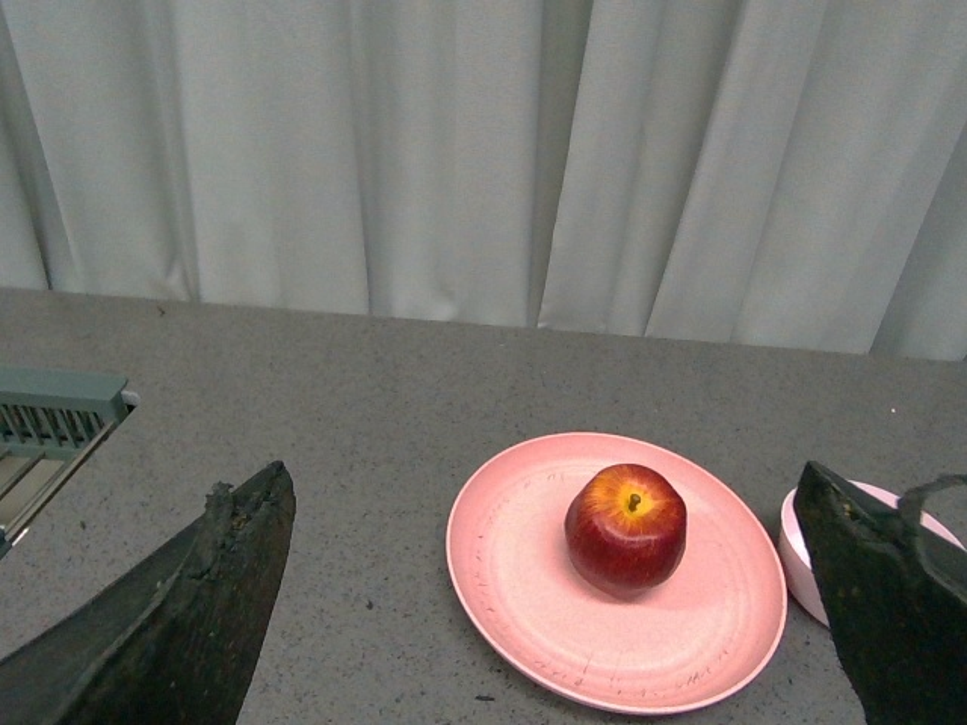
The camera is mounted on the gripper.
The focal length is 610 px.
What is the fingertip distance to the apple? Answer: about 29.2cm
how much further does the gripper need to advance to be level with the plate near (673, 650) Answer: about 16.0cm
Wrist camera view: which way, up or down, to aim the gripper at the plate near (673, 650)? Answer: down
How far apart sideways are the gripper tips and the plate near (673, 650), and in what direction? Answer: 11.0cm right
